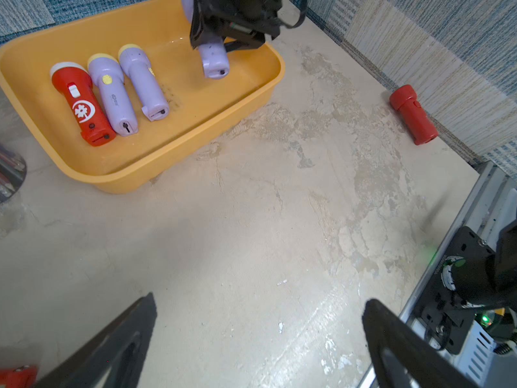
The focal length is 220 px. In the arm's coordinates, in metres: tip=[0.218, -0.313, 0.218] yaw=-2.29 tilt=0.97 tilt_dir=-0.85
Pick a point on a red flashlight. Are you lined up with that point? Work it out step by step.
Red flashlight: pixel (71, 81)
Going straight down, the gripper lands at: (232, 311)
Error right in the picture ~ -0.243 m
Error up in the picture ~ 0.266 m
Picture right, in the arm's axes = (cos(yaw), sin(yaw)) = (cos(-2.29), sin(-2.29)) = (-0.659, -0.752)
Picture up, in the arm's axes = (-sin(yaw), cos(yaw)) = (0.752, -0.659)
Move = error right * picture right + error up * picture up = -0.243 * (-0.659, -0.752) + 0.266 * (0.752, -0.659) = (0.360, 0.007) m
Goal = tip + move = (0.218, -0.313) + (0.360, 0.007) = (0.578, -0.306) m
Length of the move = sqrt(0.360**2 + 0.007**2) = 0.360 m
Lined up (within 0.02 m)? 0.360 >= 0.02, so no
